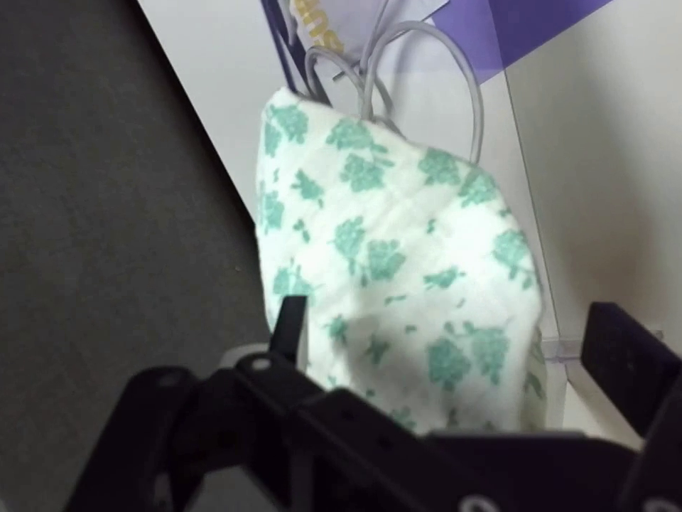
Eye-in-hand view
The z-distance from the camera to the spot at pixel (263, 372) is 4.4 inches.
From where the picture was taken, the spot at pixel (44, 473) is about 16.8 inches away.
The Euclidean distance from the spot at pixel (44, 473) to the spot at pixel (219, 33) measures 19.8 inches.
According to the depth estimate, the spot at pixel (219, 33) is 25.1 inches from the camera.
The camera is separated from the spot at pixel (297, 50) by 23.4 inches.
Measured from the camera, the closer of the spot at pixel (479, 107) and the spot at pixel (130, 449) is the spot at pixel (130, 449).
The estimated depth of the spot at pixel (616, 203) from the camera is 20.6 inches.
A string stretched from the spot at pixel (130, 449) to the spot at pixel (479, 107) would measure 20.6 inches.
